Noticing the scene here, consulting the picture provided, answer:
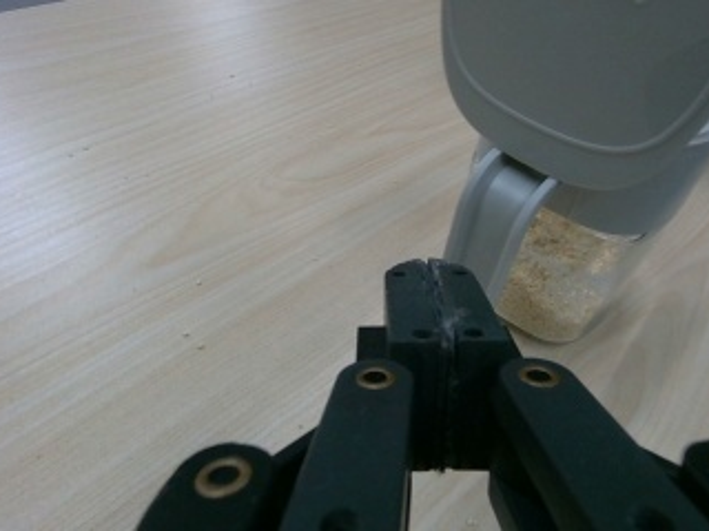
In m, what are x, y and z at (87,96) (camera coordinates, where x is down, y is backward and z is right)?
(-0.113, -0.331, -0.177)

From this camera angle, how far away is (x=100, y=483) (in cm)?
16.4

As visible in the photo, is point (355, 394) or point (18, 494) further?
point (18, 494)

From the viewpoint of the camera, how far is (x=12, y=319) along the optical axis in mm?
207

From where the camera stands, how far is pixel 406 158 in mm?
295

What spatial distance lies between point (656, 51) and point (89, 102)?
33.4 cm

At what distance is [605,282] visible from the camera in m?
0.173

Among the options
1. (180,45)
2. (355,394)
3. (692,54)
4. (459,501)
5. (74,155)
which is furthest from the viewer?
(180,45)

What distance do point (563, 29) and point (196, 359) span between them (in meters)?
0.170

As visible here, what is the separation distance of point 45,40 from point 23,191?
0.641 feet

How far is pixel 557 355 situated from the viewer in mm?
199

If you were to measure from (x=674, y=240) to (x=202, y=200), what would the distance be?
0.841ft

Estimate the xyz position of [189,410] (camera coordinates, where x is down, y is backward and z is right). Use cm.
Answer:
(5.4, -18.1, -6.1)

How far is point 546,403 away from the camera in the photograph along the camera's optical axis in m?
0.065

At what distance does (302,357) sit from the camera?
0.198 m

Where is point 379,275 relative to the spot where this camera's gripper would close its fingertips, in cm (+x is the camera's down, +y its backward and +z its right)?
(-0.3, -11.6, -0.5)

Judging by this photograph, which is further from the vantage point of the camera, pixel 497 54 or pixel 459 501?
pixel 459 501

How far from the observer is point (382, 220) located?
0.255 meters

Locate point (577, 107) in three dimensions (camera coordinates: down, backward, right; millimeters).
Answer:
(-40, -117, 56)

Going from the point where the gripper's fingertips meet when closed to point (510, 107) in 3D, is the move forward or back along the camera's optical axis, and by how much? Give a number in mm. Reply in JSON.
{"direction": "forward", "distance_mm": 19}

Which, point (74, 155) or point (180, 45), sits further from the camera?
point (180, 45)

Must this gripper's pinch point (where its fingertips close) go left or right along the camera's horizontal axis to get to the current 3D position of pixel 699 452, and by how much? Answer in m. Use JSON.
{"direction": "right", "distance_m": 0.025}

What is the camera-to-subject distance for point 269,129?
1.021ft

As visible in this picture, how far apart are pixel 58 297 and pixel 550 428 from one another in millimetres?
218

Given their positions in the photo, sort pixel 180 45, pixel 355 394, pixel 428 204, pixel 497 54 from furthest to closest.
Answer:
pixel 180 45
pixel 428 204
pixel 497 54
pixel 355 394

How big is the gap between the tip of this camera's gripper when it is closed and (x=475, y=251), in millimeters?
48
